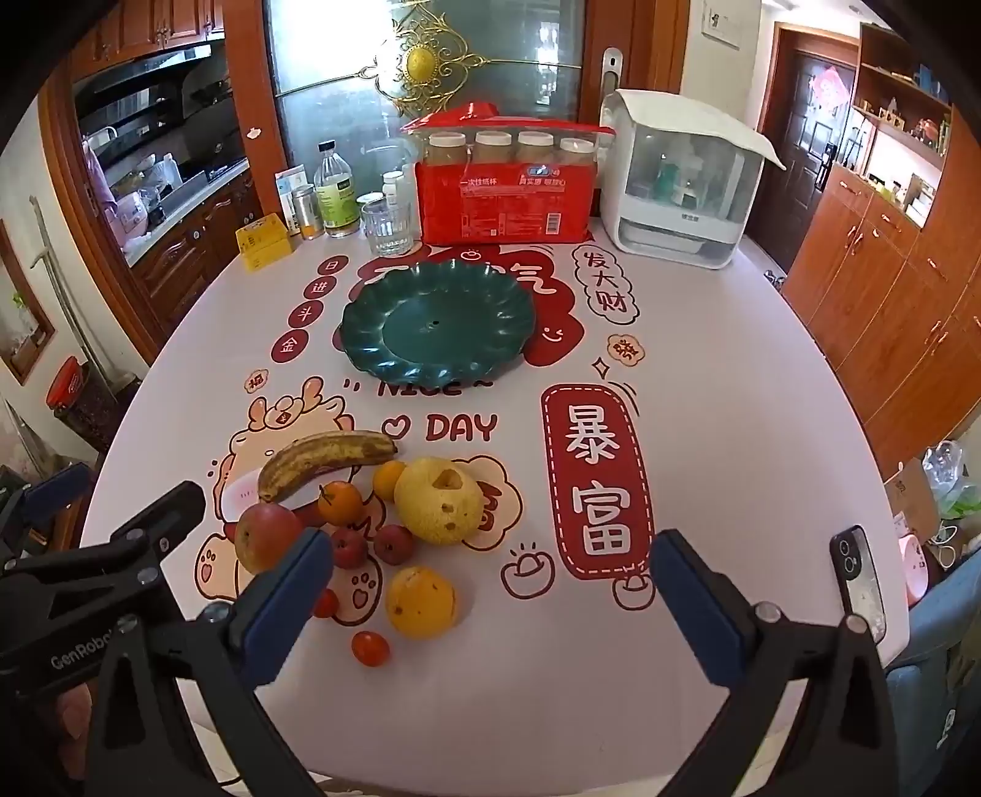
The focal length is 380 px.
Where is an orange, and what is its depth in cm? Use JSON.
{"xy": [338, 502], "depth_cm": 28.9}
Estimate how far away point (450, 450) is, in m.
0.357
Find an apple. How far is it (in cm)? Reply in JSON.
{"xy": [267, 530], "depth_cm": 24.8}
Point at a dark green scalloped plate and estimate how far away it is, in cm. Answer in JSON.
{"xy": [434, 325], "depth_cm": 45.0}
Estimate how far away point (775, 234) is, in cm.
208.0
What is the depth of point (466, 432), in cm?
36.9
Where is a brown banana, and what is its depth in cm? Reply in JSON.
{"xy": [325, 452], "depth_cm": 31.8}
